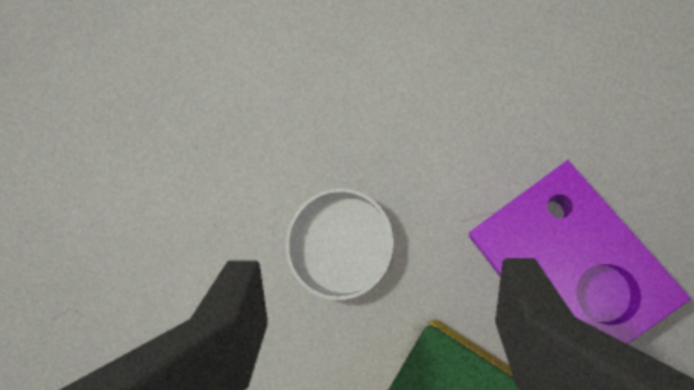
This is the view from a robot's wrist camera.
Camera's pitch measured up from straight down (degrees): 18°
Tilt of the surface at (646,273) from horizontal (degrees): 0°
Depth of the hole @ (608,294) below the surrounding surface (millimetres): 14 mm
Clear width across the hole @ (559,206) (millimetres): 10 mm
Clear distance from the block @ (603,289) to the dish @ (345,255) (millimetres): 33 mm
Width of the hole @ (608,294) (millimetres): 24 mm
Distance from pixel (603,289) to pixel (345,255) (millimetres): 115 mm
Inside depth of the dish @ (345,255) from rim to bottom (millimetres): 13 mm
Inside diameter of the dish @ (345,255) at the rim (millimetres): 48 mm
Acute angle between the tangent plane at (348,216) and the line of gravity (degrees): 90°
